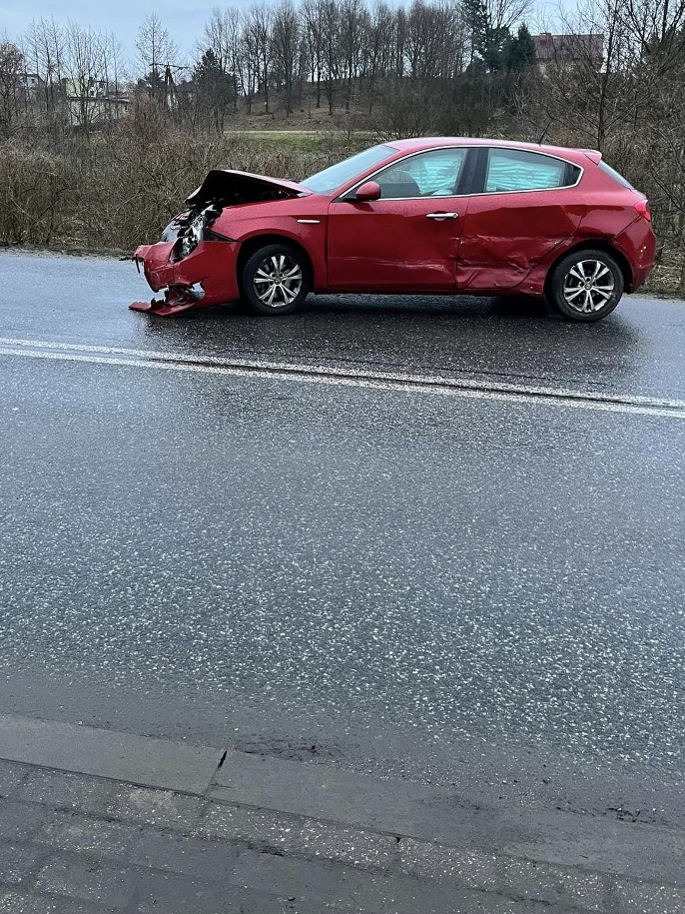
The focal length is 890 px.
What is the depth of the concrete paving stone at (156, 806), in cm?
223.6
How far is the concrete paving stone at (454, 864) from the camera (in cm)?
210.0
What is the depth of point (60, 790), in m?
2.289
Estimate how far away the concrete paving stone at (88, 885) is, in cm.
202.0
